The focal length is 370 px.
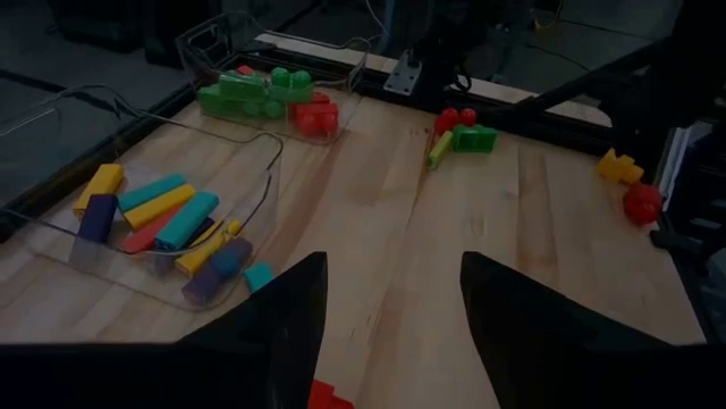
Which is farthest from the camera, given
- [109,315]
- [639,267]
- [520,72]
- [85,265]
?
[520,72]

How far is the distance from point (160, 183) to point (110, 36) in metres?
2.709

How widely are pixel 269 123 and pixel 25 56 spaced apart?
271.3 centimetres

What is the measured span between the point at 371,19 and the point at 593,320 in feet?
11.200

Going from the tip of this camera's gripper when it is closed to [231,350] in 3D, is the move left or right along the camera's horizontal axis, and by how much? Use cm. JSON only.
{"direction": "left", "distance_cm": 2.8}

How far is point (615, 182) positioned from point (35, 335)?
2.410ft

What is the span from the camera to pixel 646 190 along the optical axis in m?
0.506

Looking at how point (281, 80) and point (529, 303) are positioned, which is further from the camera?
point (281, 80)

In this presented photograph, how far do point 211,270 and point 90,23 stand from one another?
2983mm

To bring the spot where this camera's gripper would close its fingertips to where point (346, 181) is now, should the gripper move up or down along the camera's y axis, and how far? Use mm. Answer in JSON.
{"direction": "up", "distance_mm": 55}

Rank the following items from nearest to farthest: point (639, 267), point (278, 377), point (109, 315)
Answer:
point (278, 377)
point (109, 315)
point (639, 267)

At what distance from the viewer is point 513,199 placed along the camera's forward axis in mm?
511

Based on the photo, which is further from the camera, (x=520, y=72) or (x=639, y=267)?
(x=520, y=72)

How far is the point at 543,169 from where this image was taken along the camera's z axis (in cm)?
57.1

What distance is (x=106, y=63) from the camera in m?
2.311

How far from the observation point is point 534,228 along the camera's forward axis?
47.5 centimetres

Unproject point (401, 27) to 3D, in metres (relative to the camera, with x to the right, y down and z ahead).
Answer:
(0.258, -1.307, 2.656)

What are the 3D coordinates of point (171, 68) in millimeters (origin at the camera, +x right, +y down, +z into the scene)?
(-1231, -884, 2315)

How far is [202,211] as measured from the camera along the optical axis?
1.272 feet

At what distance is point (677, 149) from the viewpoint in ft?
1.772

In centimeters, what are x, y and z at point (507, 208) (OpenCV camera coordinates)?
(19.2, 0.1, 49.6)

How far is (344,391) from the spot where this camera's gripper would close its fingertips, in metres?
0.242

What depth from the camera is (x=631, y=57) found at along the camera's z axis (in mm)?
522

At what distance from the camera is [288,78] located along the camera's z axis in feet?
1.780

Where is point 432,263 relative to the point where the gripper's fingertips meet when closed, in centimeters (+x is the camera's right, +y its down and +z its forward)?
(6.6, 4.3, 30.7)

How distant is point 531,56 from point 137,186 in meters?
3.609

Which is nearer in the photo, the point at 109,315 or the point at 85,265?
the point at 109,315
